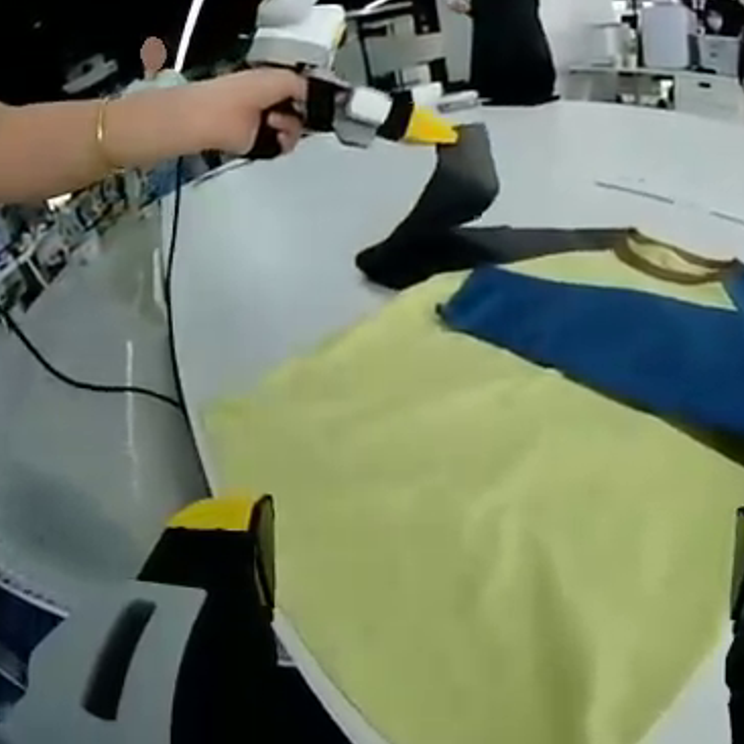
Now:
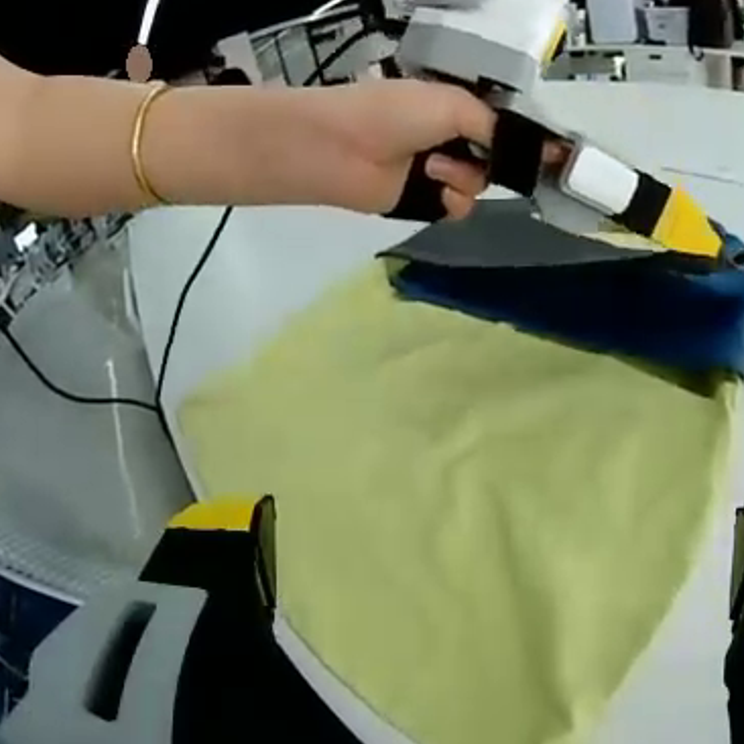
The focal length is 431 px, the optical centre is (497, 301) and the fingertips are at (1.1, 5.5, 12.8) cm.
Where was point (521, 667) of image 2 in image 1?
[548, 717]
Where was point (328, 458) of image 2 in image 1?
[360, 487]
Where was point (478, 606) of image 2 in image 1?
[507, 653]
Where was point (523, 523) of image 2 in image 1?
[559, 576]
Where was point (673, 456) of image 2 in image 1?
[714, 526]
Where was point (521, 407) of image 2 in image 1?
[564, 460]
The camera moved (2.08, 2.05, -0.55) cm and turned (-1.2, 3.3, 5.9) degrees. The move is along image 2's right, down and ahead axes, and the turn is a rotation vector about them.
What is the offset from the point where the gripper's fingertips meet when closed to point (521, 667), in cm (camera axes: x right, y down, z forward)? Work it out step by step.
Match in image 1: (548, 717)
Lens distortion: too large to triangulate
Depth by eye ≈ 12.6 cm
Right of the camera ≈ 0.9 cm
Down from the camera ≈ 14.7 cm
From the fingertips = (right, down, depth) − fingertips = (0.9, 14.7, 12.6) − (1.1, 5.5, 12.8) = (-0.2, 9.2, -0.2) cm
Is that point where the fingertips would close? no
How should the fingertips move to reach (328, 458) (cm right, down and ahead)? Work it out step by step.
Match in image 1: (360, 487)
Lens distortion: too large to triangulate
Depth by eye ≈ 23.2 cm
Right of the camera ≈ -10.2 cm
Down from the camera ≈ 9.4 cm
From the fingertips = (right, down, depth) − fingertips = (-10.2, 9.4, 23.2) − (1.1, 5.5, 12.8) = (-11.3, 3.9, 10.4) cm
Is that point where the fingertips would close? no
